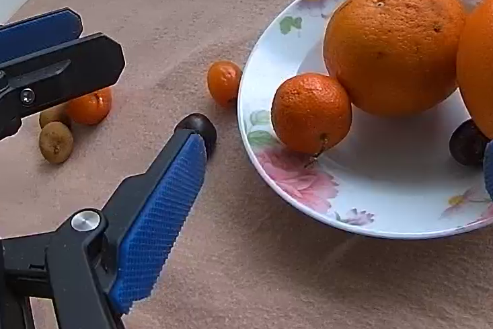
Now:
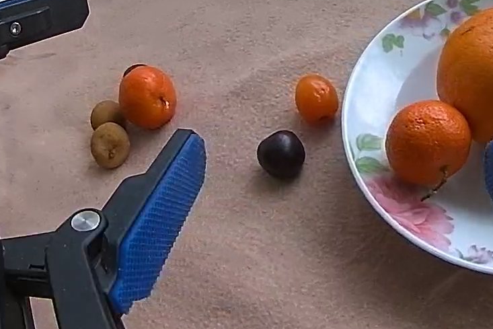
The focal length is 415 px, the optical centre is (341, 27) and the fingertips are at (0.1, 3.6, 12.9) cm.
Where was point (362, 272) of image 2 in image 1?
[265, 240]
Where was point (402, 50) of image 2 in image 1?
[300, 31]
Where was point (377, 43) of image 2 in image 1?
[275, 26]
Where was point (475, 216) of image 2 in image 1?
[363, 182]
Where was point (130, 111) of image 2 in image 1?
[71, 110]
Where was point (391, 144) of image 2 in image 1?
[274, 116]
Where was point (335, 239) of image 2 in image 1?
[243, 211]
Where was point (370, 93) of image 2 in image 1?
[268, 73]
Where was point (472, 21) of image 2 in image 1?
out of view
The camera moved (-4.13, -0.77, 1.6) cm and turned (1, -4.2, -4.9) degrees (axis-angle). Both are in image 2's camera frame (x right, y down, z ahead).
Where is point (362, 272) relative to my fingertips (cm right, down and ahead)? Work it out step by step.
Same point in image 1: (265, 240)
Lens distortion: too large to triangulate
Estimated depth ≈ 16.1 cm
Right of the camera ≈ 0.9 cm
Down from the camera ≈ 10.9 cm
Offset = (right, down, depth) − fingertips = (0.9, 10.9, 16.1) − (0.1, 3.6, 12.9) = (0.8, 7.3, 3.2) cm
Between the fingers? no
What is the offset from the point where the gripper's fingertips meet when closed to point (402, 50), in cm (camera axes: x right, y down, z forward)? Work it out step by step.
Same point in image 1: (300, 31)
Lens distortion: small
Corrected for the turn = (300, 31) rotated by (-1, 4.2, 4.9) degrees = (330, 36)
Disparity in x = 330 − 402 = -72 px
Pixels from centre = 330 − 341 = -11 px
Depth = (focal length × move right − pixels from centre × move ahead) ÷ disparity = (415 × (-4.13) − (-11) × 1.6) ÷ (-72) = (-1713.95 − (-17.6)) ÷ (-72) = -1696.35 ÷ (-72) = 23.6 cm
Right of the camera = (x − centre x) × depth ÷ focal length = (402 − 341) × 23.6 ÷ 415 = 3.5 cm
Down from the camera = (y − centre y) × depth ÷ focal length = (50 − 27) × 23.6 ÷ 415 = 1.3 cm
Offset = (right, down, depth) − fingertips = (3.5, 1.3, 23.6) − (0.1, 3.6, 12.9) = (3.4, -2.3, 10.7) cm
Between the fingers? no
